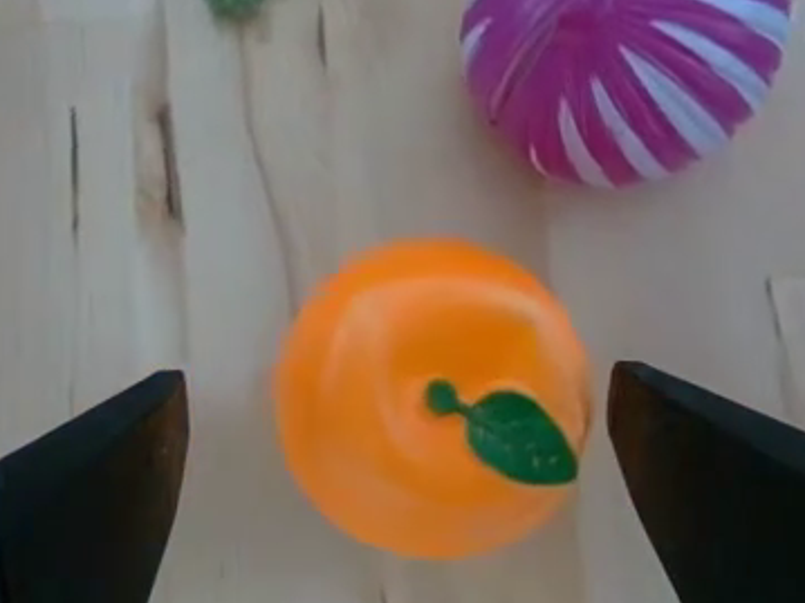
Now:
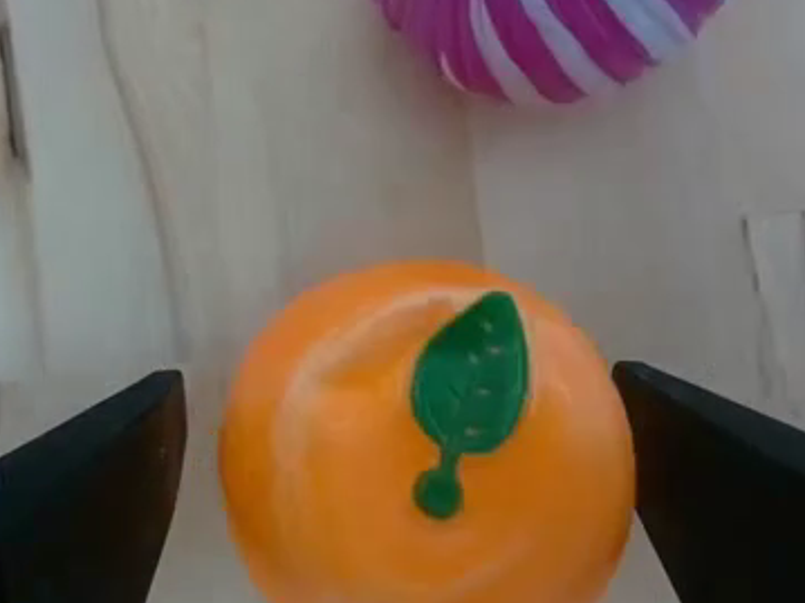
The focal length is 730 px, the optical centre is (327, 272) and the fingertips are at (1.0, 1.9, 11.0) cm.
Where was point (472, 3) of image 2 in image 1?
[560, 111]
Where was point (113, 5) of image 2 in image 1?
[255, 95]
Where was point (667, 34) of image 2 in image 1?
[709, 137]
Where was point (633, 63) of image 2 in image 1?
[682, 158]
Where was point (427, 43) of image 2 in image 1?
[519, 138]
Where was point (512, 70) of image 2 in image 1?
[587, 160]
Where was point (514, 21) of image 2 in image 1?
[593, 124]
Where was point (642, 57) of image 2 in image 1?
[690, 153]
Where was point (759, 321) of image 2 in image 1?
[780, 361]
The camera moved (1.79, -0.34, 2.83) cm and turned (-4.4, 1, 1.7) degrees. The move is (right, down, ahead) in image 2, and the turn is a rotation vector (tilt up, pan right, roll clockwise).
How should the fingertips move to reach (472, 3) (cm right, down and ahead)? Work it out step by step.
In image 1: (560, 111)
Lens distortion: small
Corrected for the turn = (560, 111) rotated by (4.4, -1, -1.7) degrees = (545, 45)
Parallax in x = 545 - 472 = 73 px
Pixels from centre = 545 - 327 = 218 px
Depth = (focal length * move right - pixels from centre * move ahead) / parallax = (730 * 1.79 - 218 * 2.83) / 73 = (1306.7 - 616.94) / 73 = 689.76 / 73 = 9.4 cm
Right of the camera = (x - centre x) * depth / focal length = (472 - 327) * 9.4 / 730 = 1.9 cm
Down from the camera = (y - centre y) * depth / focal length = (3 - 272) * 9.4 / 730 = -3.5 cm
From the fingertips = (right, down, depth) - fingertips = (1.9, -3.5, 9.4) - (1.0, 1.9, 11.0) = (0.9, -5.4, -1.6) cm
Between the fingers? no
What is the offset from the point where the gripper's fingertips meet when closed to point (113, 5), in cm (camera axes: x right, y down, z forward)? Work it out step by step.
In image 1: (255, 95)
Lens distortion: small
Corrected for the turn = (255, 95) rotated by (4.4, -1, -1.7) degrees = (234, 36)
Parallax in x = 234 - 113 = 121 px
Pixels from centre = 234 - 327 = -93 px
Depth = (focal length * move right - pixels from centre * move ahead) / parallax = (730 * 1.79 - (-93) * 2.83) / 121 = (1306.7 - (-263.19)) / 121 = 1569.89 / 121 = 13.0 cm
Right of the camera = (x - centre x) * depth / focal length = (113 - 327) * 13.0 / 730 = -3.8 cm
Down from the camera = (y - centre y) * depth / focal length = (5 - 272) * 13.0 / 730 = -4.8 cm
From the fingertips = (right, down, depth) - fingertips = (-3.8, -4.8, 13.0) - (1.0, 1.9, 11.0) = (-4.8, -6.7, 2.0) cm
Between the fingers? no
